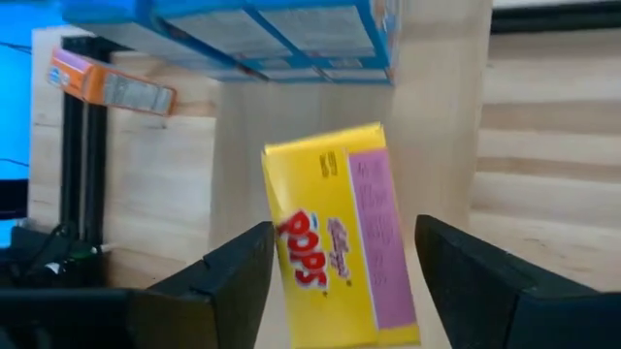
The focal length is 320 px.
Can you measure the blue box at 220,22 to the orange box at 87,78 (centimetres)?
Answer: 30.4
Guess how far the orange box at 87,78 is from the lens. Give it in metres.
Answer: 0.347
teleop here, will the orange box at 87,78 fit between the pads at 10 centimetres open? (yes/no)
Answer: Yes
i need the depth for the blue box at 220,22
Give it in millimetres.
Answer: 134
